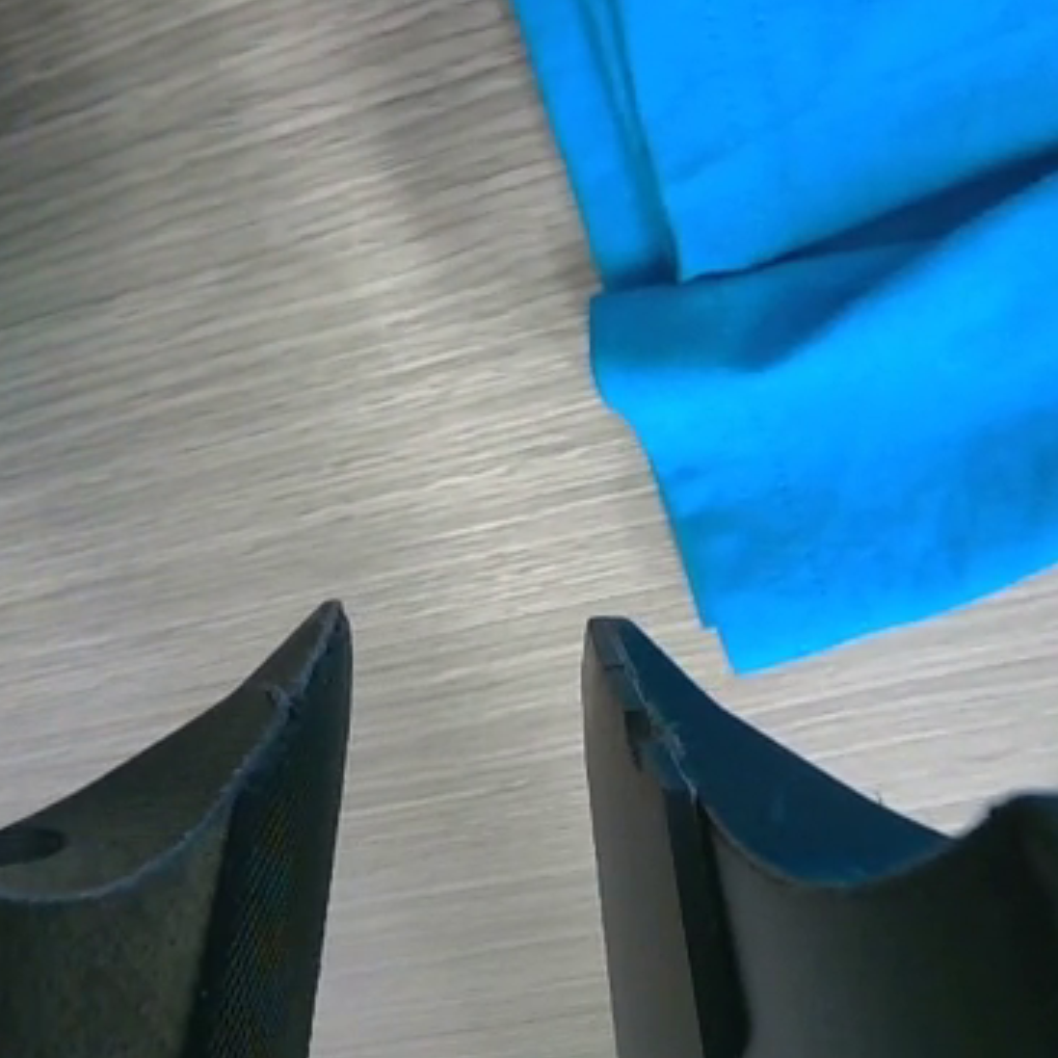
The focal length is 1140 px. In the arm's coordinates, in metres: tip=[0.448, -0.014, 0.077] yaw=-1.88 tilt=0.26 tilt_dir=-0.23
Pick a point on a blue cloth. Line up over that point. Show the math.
Blue cloth: pixel (990, 114)
Going straight down, the gripper lands at: (483, 392)
Offset right in the image: about 0.075 m
Offset up in the image: about 0.051 m
Image right, in the arm's axes = (cos(yaw), sin(yaw)) = (cos(-1.88), sin(-1.88)) = (-0.304, -0.953)
Image up, in the arm's axes = (-sin(yaw), cos(yaw)) = (0.953, -0.304)
Move = offset right * image right + offset up * image up = 0.075 * (-0.304, -0.953) + 0.051 * (0.953, -0.304) = (0.026, -0.087) m
New position = tip + move = (0.448, -0.014) + (0.026, -0.087) = (0.474, -0.101) m
Distance to move = sqrt(0.026^2 + (-0.087)^2) = 0.091 m
Already lined up (within 0.02 m)? 0.091 >= 0.02, so no
